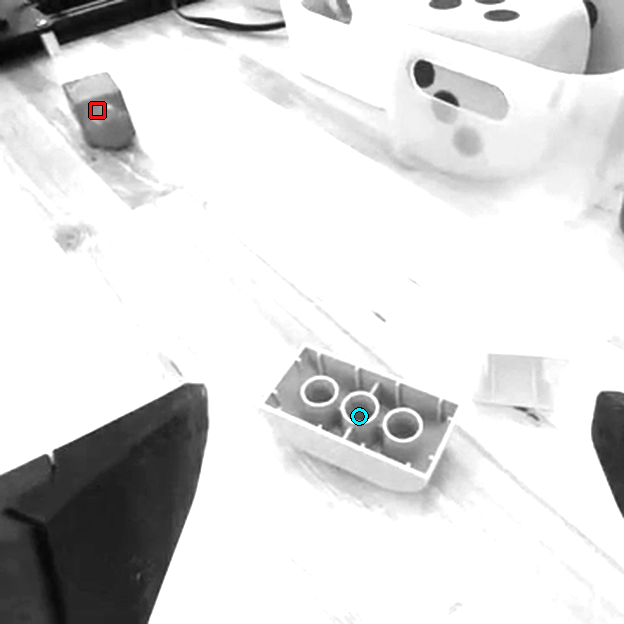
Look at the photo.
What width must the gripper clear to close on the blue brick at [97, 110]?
33 millimetres.
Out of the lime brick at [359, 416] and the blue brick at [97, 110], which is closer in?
The lime brick.
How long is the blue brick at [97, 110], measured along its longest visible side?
51 millimetres.
